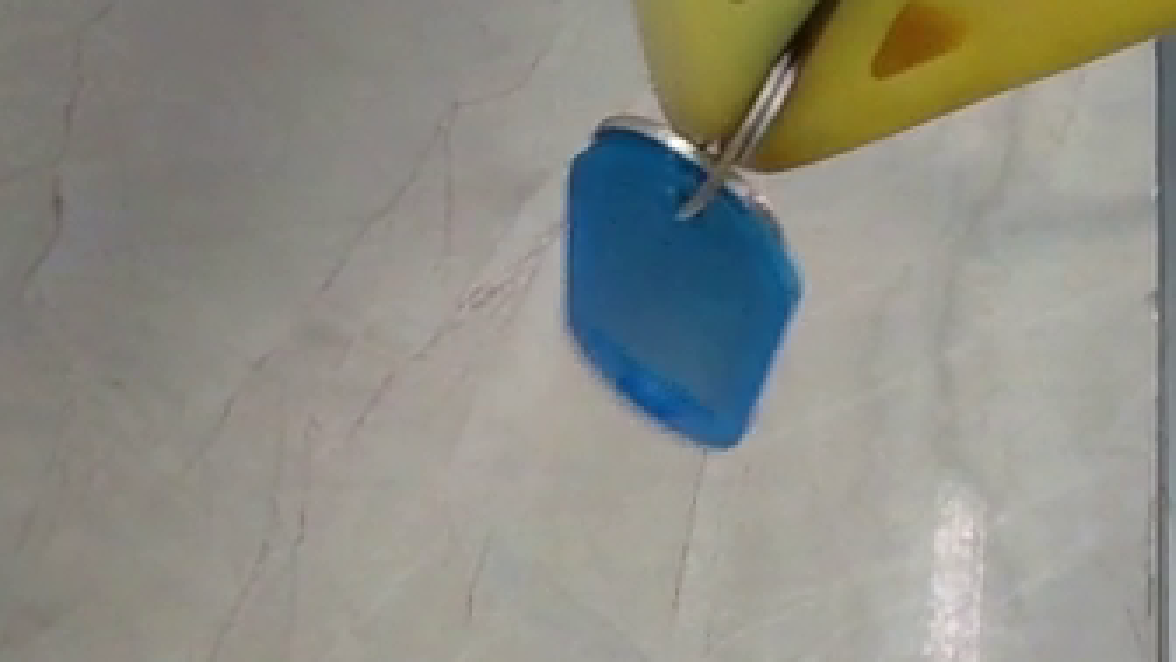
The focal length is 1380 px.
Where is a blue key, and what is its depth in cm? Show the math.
Pixel: (680, 299)
Edge pixels: (569, 230), (782, 337)
Span in the image = √((782 − 569)² + (337 − 230)²) = 238 px
Physical span ≈ 1.7 cm
Distance from the camera = focal length × physical span ÷ span in the image = 1380 × 1.7 ÷ 238 = 9.9 cm
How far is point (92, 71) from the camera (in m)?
0.30
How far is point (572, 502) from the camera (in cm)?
26.8
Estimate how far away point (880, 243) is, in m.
0.30
